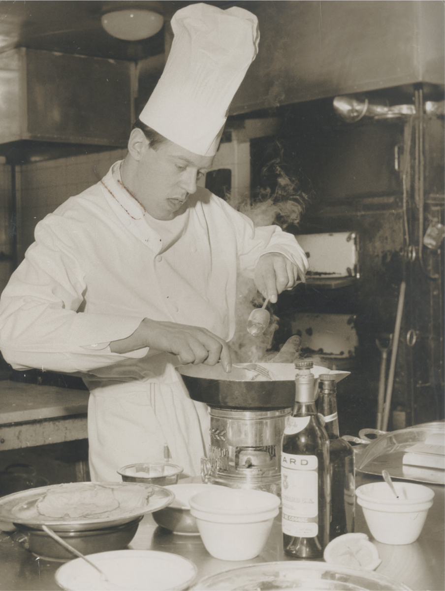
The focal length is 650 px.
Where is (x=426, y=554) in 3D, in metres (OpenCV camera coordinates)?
(0.34, 0.43, 1.06)

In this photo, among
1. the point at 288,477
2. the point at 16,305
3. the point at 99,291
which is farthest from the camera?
the point at 99,291

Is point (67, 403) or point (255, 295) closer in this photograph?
point (67, 403)

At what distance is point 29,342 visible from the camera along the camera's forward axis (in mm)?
1606

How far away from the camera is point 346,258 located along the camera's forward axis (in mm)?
3379

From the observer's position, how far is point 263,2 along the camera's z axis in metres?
3.73

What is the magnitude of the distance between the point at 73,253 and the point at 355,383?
6.51ft

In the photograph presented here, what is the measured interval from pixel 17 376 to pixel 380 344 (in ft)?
6.65

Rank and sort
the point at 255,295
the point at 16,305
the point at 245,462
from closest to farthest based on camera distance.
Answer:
the point at 245,462 < the point at 16,305 < the point at 255,295

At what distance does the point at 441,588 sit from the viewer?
95cm

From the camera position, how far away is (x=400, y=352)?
327 cm

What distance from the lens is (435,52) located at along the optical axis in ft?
10.4

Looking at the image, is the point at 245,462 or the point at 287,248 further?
the point at 287,248

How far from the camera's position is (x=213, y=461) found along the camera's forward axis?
4.64ft

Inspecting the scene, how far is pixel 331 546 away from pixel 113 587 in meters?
0.34

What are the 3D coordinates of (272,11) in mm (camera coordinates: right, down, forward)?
(285, -1622, 3686)

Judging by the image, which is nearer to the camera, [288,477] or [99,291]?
[288,477]

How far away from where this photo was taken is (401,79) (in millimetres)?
3160

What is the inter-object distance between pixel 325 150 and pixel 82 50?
5.57 ft

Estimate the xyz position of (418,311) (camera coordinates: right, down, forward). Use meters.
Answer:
(0.98, 0.08, 3.24)

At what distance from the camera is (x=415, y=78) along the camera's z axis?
10.2ft

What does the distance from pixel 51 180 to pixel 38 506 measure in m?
3.52

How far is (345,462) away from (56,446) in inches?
93.0
